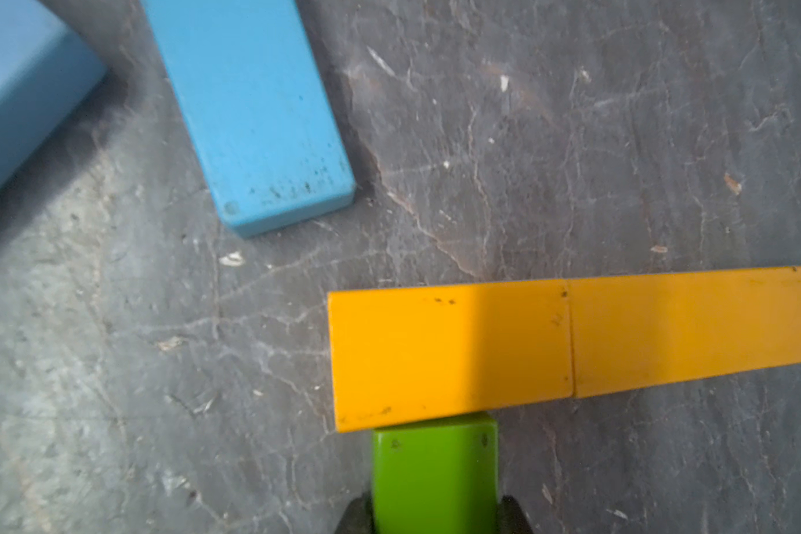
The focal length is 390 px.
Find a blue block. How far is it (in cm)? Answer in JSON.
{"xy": [225, 22], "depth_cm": 8.0}
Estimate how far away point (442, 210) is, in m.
0.107
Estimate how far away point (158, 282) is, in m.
0.088
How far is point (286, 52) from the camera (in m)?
0.083
